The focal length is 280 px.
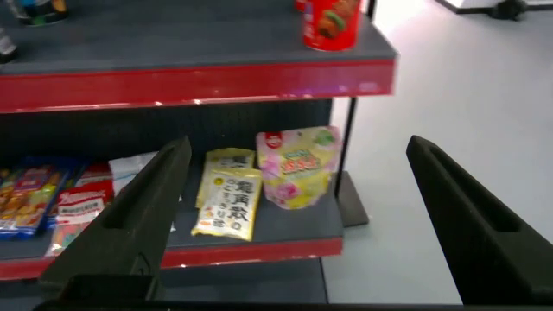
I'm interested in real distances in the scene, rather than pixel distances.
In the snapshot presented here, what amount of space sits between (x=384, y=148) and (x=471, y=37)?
1786 mm

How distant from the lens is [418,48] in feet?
7.810

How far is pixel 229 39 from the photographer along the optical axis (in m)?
0.372

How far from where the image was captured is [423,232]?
1.237 meters

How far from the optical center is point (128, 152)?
81.0 cm

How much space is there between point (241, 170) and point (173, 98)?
0.434 m

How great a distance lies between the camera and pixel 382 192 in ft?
4.570

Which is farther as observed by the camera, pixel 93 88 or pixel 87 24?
pixel 87 24

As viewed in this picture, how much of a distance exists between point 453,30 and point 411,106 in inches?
53.10

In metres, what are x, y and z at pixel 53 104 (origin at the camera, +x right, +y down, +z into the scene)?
(-0.253, -0.060, 0.326)

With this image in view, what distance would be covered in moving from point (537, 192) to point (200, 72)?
175.2 cm

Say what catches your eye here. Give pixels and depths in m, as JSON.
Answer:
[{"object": "pink bag", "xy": [298, 166], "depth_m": 0.623}, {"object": "red can", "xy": [330, 23], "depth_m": 0.317}, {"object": "yellow bag", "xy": [228, 203], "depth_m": 0.682}]

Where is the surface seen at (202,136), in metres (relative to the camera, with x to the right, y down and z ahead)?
(-0.202, -0.054, 0.803)

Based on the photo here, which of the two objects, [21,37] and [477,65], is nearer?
[21,37]

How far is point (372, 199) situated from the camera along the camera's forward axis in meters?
1.364

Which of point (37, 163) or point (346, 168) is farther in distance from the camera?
point (346, 168)

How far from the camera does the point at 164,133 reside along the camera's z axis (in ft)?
2.586

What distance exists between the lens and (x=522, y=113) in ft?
5.962
